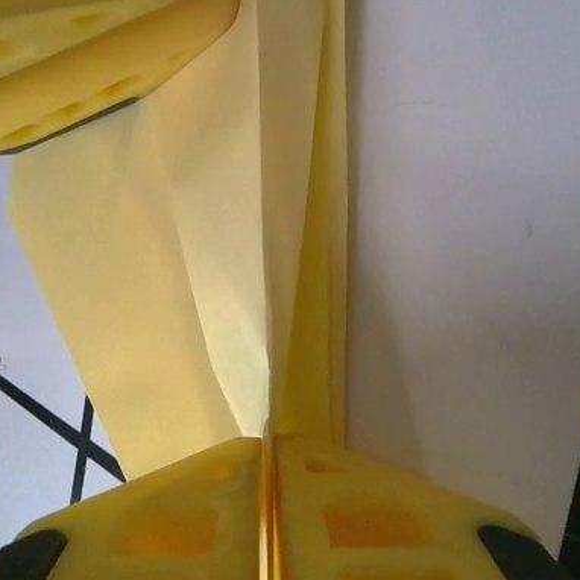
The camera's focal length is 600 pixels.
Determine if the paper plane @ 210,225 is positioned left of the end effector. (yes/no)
Yes.
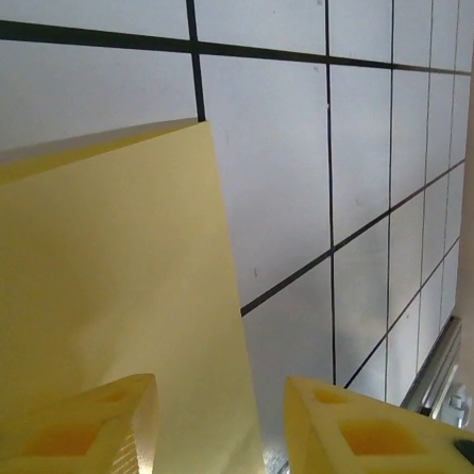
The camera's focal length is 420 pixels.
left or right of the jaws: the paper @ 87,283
Left.
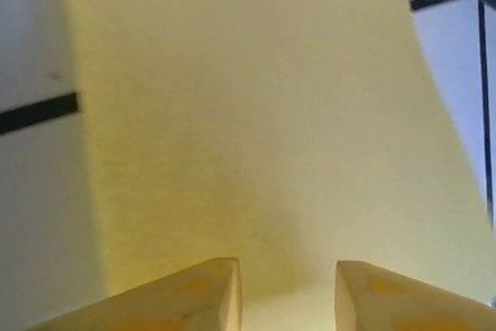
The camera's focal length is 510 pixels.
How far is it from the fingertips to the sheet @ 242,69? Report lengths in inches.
1.8 in.
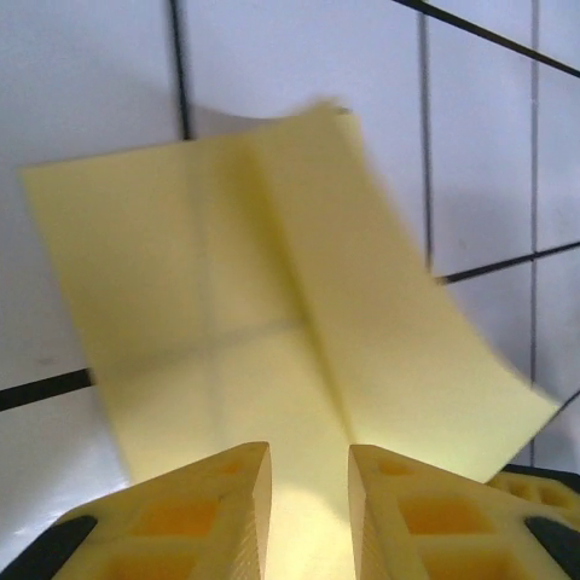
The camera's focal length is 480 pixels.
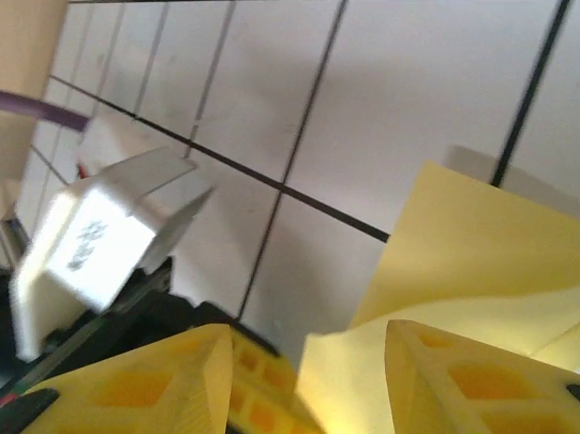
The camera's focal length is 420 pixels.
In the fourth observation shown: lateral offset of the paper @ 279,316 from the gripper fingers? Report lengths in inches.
Left: 0.3 in.
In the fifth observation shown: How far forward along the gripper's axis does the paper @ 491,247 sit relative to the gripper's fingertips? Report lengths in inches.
1.9 in.
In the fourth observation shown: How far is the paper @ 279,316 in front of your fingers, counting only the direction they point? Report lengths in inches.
1.9 in.
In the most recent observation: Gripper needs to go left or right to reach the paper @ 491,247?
Right.
